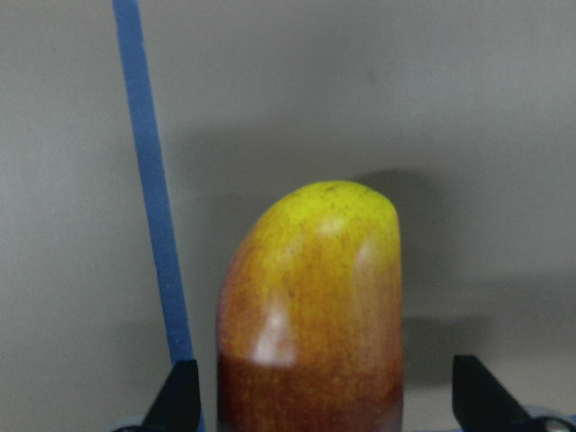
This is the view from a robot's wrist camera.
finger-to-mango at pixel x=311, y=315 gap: 2 inches
